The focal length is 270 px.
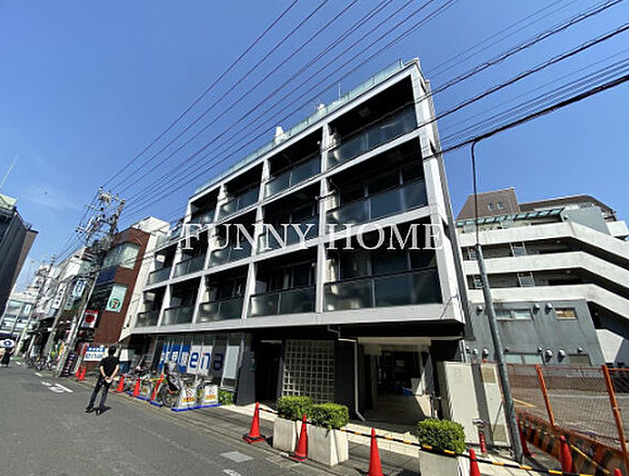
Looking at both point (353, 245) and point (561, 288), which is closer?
point (353, 245)

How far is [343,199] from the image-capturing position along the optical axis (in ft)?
39.6

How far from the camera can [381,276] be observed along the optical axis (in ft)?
27.6

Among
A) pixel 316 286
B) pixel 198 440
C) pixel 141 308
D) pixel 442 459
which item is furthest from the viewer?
pixel 141 308

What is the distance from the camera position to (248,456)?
549cm

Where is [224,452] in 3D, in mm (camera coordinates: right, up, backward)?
(-1912, -4539, -5656)

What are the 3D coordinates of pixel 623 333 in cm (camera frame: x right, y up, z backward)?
(2299, -704, -2006)

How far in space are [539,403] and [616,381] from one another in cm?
723

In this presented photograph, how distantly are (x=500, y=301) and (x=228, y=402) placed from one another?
71.6ft

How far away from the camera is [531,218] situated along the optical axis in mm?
25376

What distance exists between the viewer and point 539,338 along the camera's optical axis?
65.3 ft

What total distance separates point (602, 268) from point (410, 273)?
2355 centimetres

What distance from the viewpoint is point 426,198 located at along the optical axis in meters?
8.45

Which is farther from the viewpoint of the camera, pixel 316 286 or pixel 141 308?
pixel 141 308

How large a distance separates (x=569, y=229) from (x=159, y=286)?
1276 inches

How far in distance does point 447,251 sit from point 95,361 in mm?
23580

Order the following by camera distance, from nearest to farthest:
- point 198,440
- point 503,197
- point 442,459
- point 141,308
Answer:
point 442,459
point 198,440
point 141,308
point 503,197

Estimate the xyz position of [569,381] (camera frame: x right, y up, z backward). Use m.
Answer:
(17.19, -9.65, -18.10)

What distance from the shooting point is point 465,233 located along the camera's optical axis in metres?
26.4

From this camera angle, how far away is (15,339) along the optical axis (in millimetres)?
48021

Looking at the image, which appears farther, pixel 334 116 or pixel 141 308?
pixel 141 308

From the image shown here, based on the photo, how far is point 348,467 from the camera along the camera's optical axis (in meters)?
5.14

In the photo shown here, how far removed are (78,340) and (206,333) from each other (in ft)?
44.5
